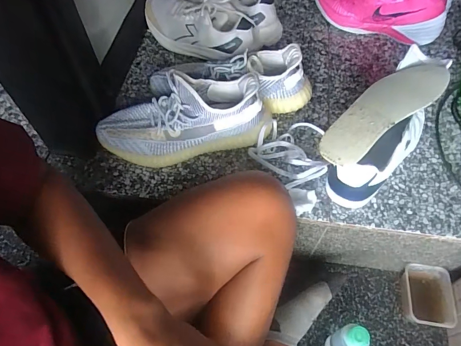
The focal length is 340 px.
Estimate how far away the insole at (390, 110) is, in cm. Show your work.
Edge pixels: (322, 157), (443, 61)
Physical size across the line of sight ≈ 24.7 cm
Size in pixels = √((443 - 322)² + (157 - 61)²) = 154 px
Depth = focal length · physical size / size in pixels = 340 · 24.7 / 154 = 54.5 cm
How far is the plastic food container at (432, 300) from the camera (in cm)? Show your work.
Edge pixels: (428, 265), (428, 325)
Physical size across the line of sight ≈ 11.1 cm
Size in pixels = 325 - 265 = 60 px
Depth = focal length · physical size / size in pixels = 340 · 11.1 / 60 = 62.9 cm
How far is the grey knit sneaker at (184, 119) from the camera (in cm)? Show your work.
Edge pixels: (96, 136), (259, 95)
Physical size across the line of sight ≈ 28.8 cm
Size in pixels = √((259 - 96)² + (136 - 95)²) = 168 px
Depth = focal length · physical size / size in pixels = 340 · 28.8 / 168 = 58.3 cm
